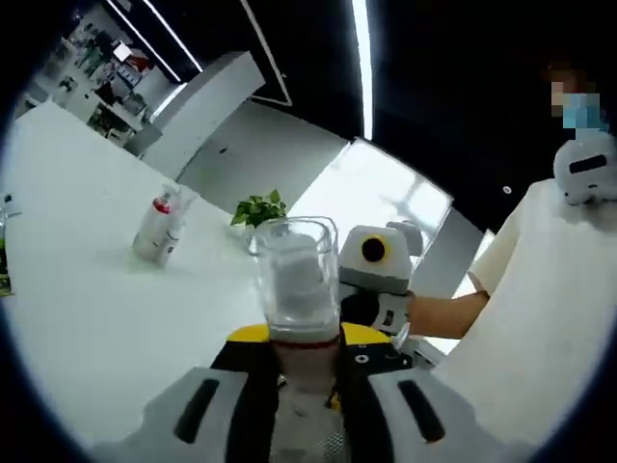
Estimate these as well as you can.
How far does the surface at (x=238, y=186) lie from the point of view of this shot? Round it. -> 2.93m
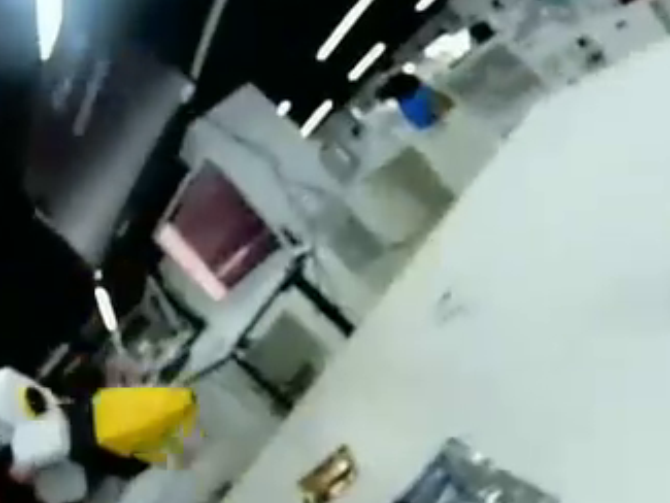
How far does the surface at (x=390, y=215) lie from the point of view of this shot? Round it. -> 3.66m
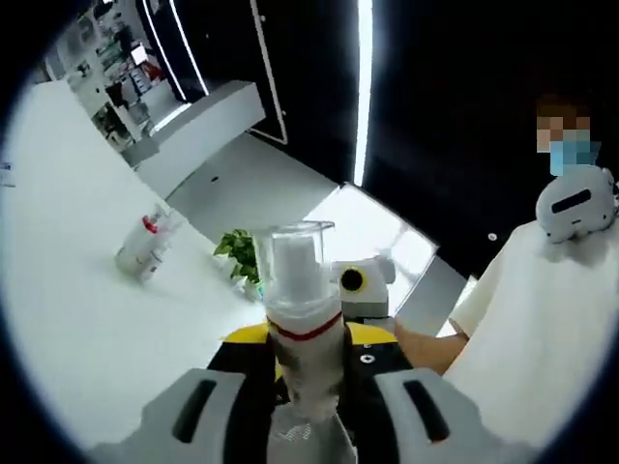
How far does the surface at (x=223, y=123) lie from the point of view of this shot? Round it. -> 2.53m
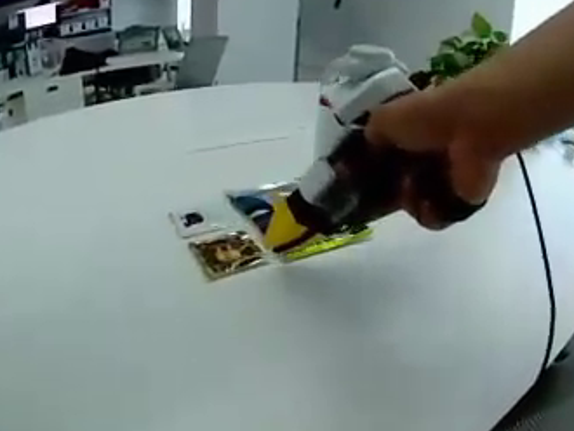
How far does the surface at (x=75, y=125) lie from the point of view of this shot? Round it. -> 0.78m
